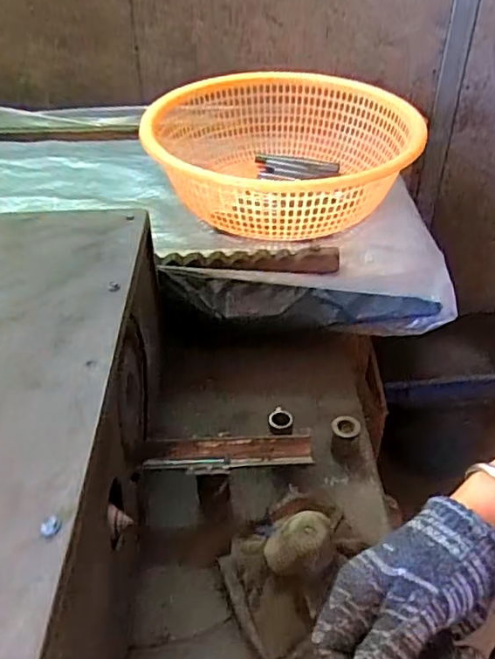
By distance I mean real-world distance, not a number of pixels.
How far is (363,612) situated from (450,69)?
3.608ft

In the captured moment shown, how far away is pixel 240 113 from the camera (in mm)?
1048

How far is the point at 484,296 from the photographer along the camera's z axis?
147.0cm

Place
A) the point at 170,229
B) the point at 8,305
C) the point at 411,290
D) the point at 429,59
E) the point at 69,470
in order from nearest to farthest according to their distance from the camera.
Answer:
the point at 69,470 → the point at 8,305 → the point at 411,290 → the point at 170,229 → the point at 429,59

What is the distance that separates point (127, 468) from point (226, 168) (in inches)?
24.97

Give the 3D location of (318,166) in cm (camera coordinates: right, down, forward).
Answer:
(12.3, -28.3, 100.8)

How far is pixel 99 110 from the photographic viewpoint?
114.1cm

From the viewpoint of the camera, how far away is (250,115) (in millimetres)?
1042

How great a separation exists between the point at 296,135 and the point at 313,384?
1.583ft

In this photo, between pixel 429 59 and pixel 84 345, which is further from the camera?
pixel 429 59

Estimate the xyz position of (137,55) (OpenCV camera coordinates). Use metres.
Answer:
(-0.206, -0.513, 1.092)

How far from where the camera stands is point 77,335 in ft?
1.665

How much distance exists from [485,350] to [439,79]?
72.4 cm

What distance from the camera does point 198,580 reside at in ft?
1.847

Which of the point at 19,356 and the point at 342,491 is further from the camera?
the point at 342,491

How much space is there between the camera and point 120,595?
535 millimetres

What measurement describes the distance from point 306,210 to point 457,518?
50.1 centimetres

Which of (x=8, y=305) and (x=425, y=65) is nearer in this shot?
(x=8, y=305)

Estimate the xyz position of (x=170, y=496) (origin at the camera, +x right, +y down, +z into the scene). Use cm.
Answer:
(-8.4, 18.2, 63.1)

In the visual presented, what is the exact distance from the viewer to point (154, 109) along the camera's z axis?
923 mm

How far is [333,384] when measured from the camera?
0.801m

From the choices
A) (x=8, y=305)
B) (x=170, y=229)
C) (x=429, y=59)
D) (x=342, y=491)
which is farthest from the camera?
(x=429, y=59)

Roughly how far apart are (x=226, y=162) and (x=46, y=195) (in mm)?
315
